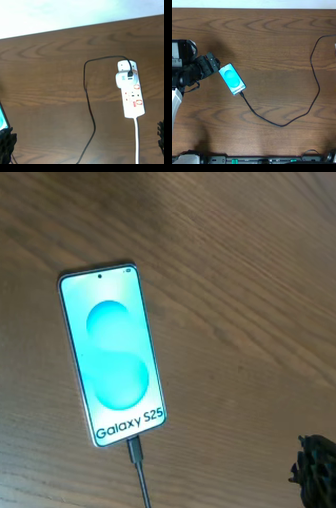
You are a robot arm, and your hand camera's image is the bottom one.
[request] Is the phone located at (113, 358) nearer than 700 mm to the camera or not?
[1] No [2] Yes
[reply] 2
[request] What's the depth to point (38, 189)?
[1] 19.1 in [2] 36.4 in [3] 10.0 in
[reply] 3
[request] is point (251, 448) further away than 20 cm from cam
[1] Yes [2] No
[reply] 1
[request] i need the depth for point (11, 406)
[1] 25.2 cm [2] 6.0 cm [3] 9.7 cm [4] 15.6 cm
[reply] 1
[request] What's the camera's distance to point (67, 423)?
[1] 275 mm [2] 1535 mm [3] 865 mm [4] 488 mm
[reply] 1
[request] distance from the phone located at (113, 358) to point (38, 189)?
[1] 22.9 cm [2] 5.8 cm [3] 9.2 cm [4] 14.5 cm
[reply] 4
